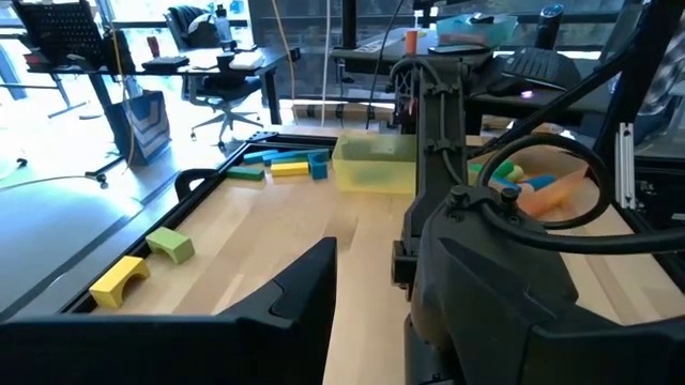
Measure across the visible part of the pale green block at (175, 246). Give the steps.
Real size ≈ 6.9 cm
Edge pixels: (150, 234), (192, 255)
Size in the image = sqrt((192 - 150)^2 + (255 - 234)^2) = 47 px
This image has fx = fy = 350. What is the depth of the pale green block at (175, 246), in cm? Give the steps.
Distance from the camera = focal length * real size / size in the image = 350 * 6.9 / 47 = 51.4 cm
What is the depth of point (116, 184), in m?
2.487
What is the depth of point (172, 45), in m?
2.915
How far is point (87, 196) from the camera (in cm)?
234.7
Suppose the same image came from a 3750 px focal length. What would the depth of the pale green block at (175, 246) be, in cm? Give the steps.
Distance from the camera = focal length * real size / size in the image = 3750 * 6.9 / 47 = 550.5 cm
